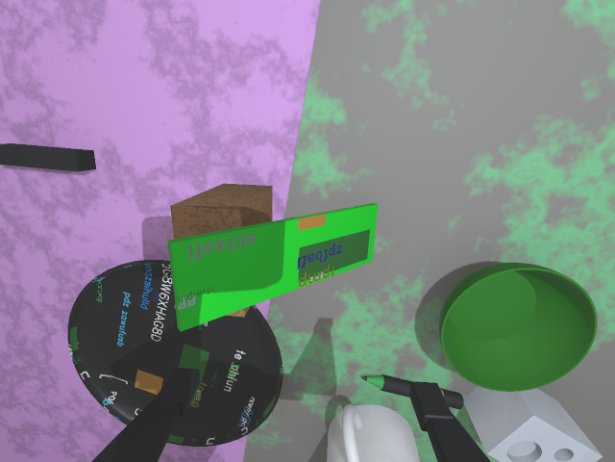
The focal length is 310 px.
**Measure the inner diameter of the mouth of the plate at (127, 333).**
212 millimeters

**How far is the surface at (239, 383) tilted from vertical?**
90 deg

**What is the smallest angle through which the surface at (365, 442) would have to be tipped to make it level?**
90 deg

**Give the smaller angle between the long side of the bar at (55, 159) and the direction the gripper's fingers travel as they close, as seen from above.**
2 deg

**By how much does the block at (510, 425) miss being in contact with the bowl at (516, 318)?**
16 millimeters

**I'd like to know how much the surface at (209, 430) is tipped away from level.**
24 deg

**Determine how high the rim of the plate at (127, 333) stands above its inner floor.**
12 millimeters

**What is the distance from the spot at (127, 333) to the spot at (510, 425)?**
352 millimeters

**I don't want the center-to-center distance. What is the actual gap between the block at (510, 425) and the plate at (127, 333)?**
174 millimeters

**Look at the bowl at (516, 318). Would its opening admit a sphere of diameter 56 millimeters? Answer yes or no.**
yes

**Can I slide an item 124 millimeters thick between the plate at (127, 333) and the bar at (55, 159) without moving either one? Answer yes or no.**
no

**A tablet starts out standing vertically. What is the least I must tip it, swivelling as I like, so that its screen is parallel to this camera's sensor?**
72 deg

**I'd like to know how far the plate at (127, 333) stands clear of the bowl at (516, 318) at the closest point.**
138 millimeters

